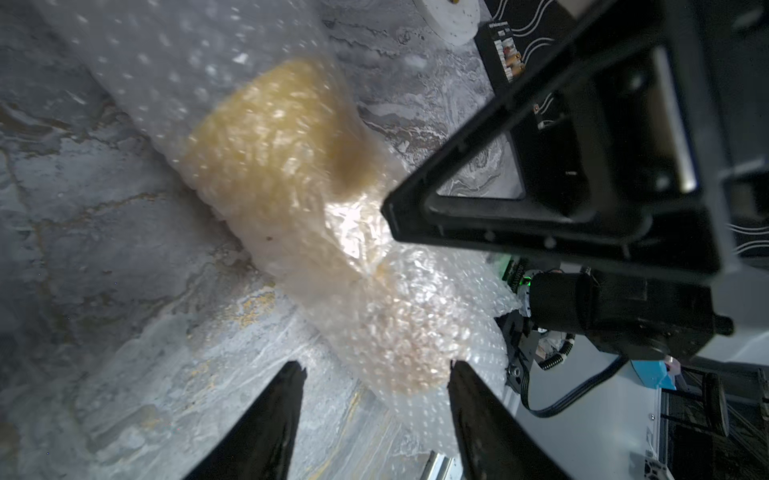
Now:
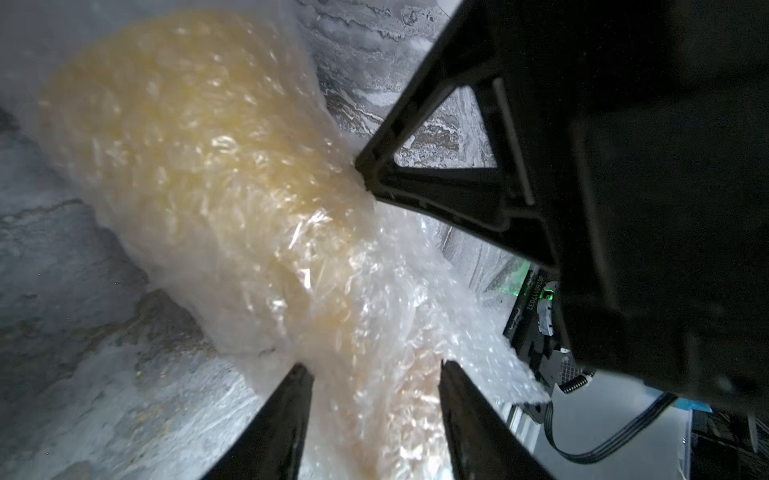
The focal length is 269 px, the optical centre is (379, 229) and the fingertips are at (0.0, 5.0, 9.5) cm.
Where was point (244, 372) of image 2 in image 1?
[271, 340]
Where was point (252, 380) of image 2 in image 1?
[278, 346]
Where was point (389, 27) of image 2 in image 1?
[386, 46]
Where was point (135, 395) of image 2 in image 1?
[187, 354]
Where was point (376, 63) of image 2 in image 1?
[375, 78]
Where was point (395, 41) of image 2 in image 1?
[391, 58]
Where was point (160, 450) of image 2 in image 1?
[208, 399]
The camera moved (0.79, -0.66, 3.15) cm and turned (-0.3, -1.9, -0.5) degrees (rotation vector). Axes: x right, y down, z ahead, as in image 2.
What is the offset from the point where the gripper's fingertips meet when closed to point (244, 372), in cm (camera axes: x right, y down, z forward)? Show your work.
Match in image 1: (271, 340)
Lens distortion: small
With the camera's turn undone = (271, 340) rotated by (0.3, 1.9, 0.5) degrees = (281, 336)
Disparity in x = 281 - 244 = 37 px
Pixels from centre = 281 - 379 = -98 px
Depth = (focal length * move right - pixels from centre * move ahead) / disparity = (269 * 0.79 - (-98) * 3.15) / 37 = (212.51 - (-308.7)) / 37 = 521.21 / 37 = 14.1 cm
Right of the camera ~ -7.1 cm
Down from the camera ~ 7.1 cm
Offset = (right, down, depth) - fingertips = (-7.1, 7.1, 14.1) - (0.0, 5.0, 9.5) = (-7.1, 2.1, 4.6) cm
Between the fingers? no
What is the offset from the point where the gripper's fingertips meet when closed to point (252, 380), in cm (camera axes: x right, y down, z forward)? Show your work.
Match in image 1: (278, 346)
Lens distortion: small
With the camera's turn undone = (278, 346) rotated by (0.3, 1.9, 0.5) degrees = (287, 342)
Disparity in y = 342 - 380 = -38 px
Pixels from centre = 342 - 229 = 113 px
Depth = (focal length * move down - pixels from centre * move ahead) / disparity = (269 * (-0.66) - 113 * 3.15) / (-38) = (-177.54 - 355.95) / (-38) = -533.49 / (-38) = 14.0 cm
Right of the camera ~ -6.7 cm
Down from the camera ~ 7.4 cm
Offset = (right, down, depth) - fingertips = (-6.7, 7.4, 14.0) - (0.0, 5.0, 9.5) = (-6.7, 2.4, 4.5) cm
Between the fingers? no
